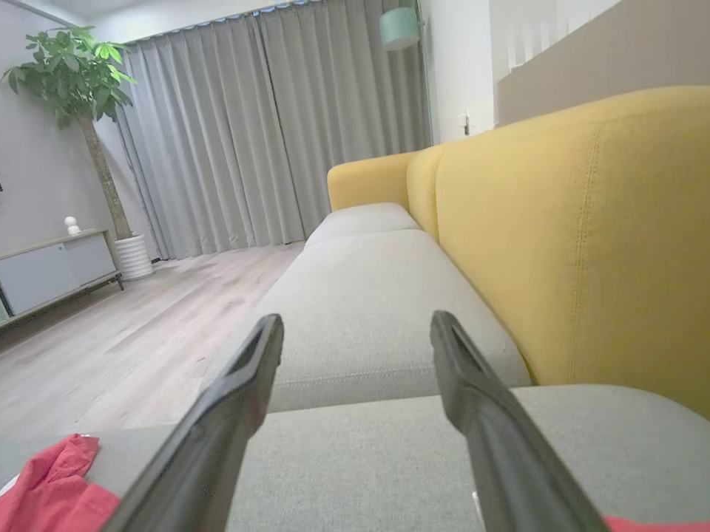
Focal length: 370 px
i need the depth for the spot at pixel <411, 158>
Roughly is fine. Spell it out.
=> two hundred sixty-six centimetres
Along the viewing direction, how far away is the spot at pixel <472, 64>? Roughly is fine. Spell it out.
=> one hundred eighty-eight centimetres
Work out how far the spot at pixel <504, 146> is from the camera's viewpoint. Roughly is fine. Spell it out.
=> seventy-two centimetres
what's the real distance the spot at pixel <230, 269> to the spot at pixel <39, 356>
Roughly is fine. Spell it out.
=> one hundred forty centimetres
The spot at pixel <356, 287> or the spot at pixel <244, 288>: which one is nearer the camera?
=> the spot at pixel <356, 287>
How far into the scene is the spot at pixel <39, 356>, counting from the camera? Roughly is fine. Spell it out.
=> one hundred seventy-three centimetres
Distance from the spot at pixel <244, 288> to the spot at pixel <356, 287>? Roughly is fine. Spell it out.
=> one hundred sixty-five centimetres
